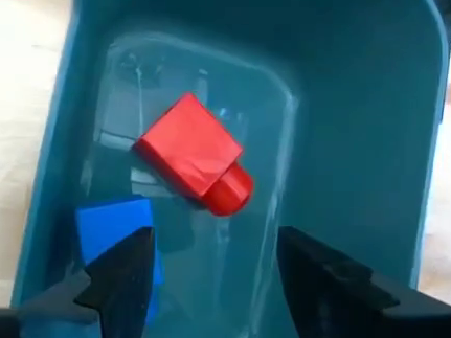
Q: When the teal bin at (370, 148) is moved to the small red block at (195, 156), does it go right or left in the photo?
A: Left
Q: gripper goes 10cm forward, fingertips past the teal bin at (370, 148)?
A: Yes
Q: Does a 3cm forward stroke of the gripper leave the fingertips short of the small red block at (195, 156)?
A: Yes
